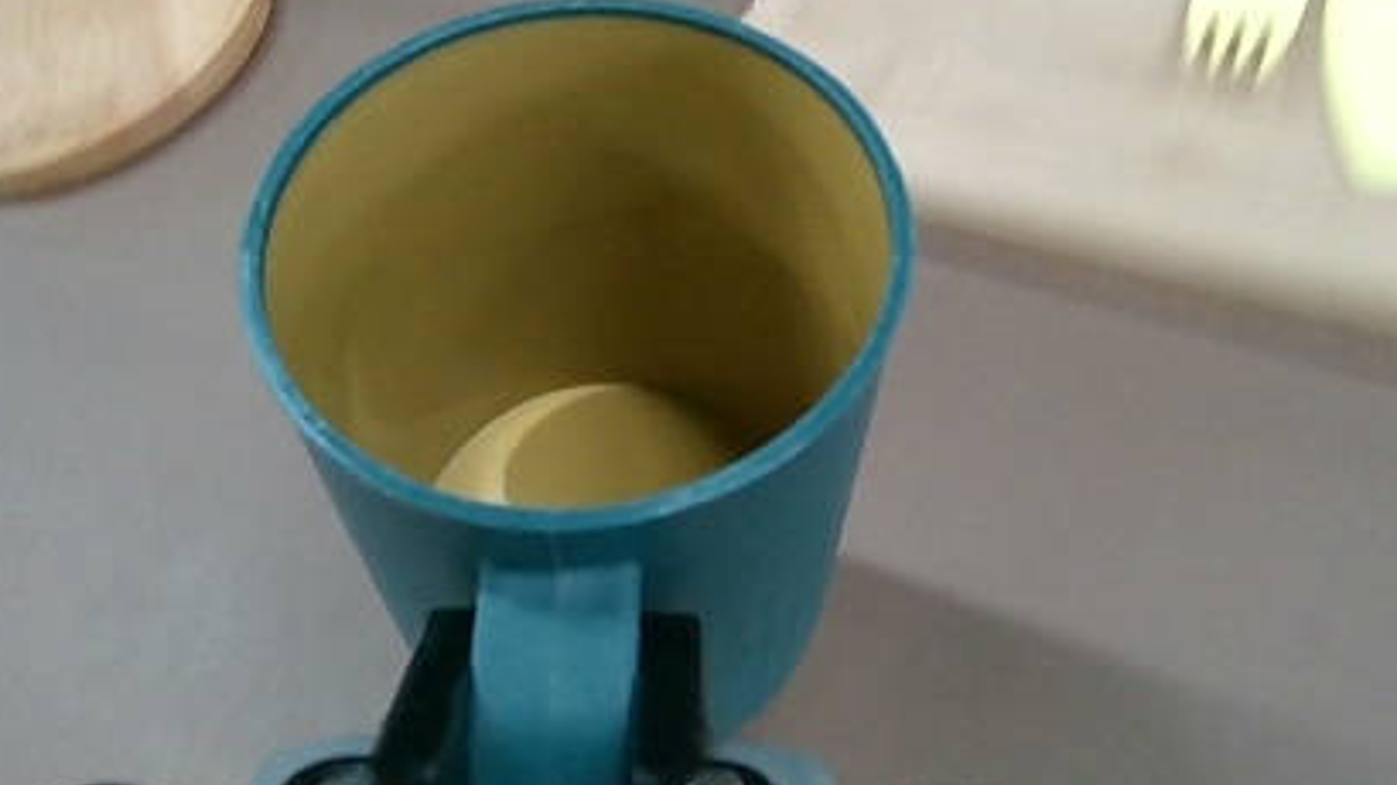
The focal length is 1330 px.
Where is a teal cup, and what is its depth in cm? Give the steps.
Position in the image: (582, 247)
Opposite edges: (465, 19), (776, 691)
Span in pixels = sqrt((776 - 465)^2 + (691 - 19)^2) = 740 px
True span ≈ 10.6 cm
Distance from the camera = focal length * true span / span in pixels = 1330 * 10.6 / 740 = 19.1 cm
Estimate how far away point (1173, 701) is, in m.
0.239
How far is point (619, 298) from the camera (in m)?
0.219
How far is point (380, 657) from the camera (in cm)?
28.1
